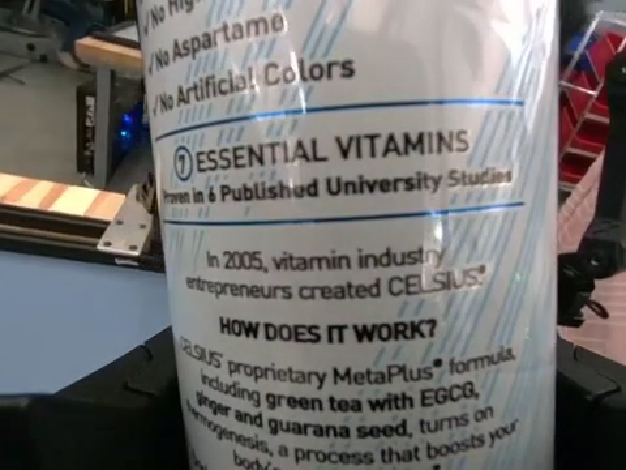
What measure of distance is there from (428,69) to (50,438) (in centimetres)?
5.2

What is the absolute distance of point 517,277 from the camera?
0.167ft

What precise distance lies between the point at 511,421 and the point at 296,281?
0.106 ft

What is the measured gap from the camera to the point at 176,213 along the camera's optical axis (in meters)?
0.056

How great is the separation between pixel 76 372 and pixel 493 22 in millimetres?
447

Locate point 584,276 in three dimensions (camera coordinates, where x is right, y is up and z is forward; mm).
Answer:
(413, -62, 642)

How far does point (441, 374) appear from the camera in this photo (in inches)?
1.92

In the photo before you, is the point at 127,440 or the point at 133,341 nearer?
the point at 127,440

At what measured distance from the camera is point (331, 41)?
0.044 metres

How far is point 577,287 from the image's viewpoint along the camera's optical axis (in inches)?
25.81

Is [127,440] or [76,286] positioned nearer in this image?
[127,440]

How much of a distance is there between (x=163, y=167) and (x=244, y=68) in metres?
0.019

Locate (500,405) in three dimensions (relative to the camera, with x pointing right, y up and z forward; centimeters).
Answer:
(2.3, -2.1, 5.1)

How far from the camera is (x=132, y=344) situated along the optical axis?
43.7cm

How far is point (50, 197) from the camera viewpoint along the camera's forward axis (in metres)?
0.570

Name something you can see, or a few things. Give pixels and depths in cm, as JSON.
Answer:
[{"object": "tall slim can", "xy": [356, 248], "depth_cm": 4.7}]

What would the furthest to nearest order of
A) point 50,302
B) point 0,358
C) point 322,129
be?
point 50,302 > point 0,358 > point 322,129

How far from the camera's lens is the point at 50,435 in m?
0.038
